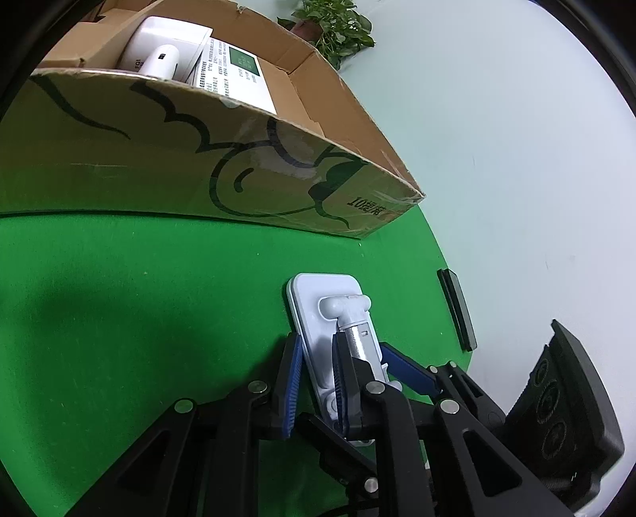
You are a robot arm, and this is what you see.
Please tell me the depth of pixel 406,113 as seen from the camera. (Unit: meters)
About 0.585 meters

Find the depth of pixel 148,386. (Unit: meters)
About 0.064 meters

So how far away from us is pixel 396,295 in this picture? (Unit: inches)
About 9.3 inches

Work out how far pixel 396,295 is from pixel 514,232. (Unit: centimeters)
About 46.7 centimeters

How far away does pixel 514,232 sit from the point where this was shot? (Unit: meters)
About 0.445 meters

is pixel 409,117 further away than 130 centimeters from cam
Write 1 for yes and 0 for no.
0

